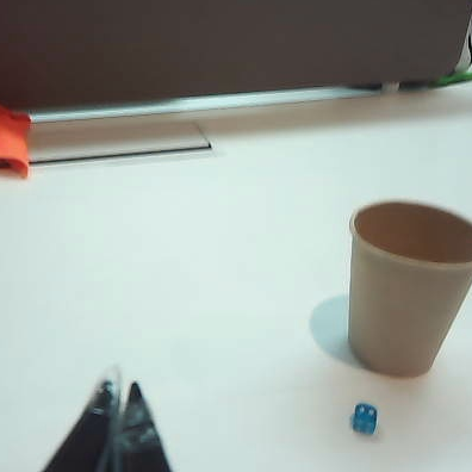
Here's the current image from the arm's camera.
Question: What size is the paper cup along its longest edge? [millimetres]
Answer: around 109 millimetres

Question: Estimate depth: the paper cup. [millimetres]
Answer: around 296 millimetres

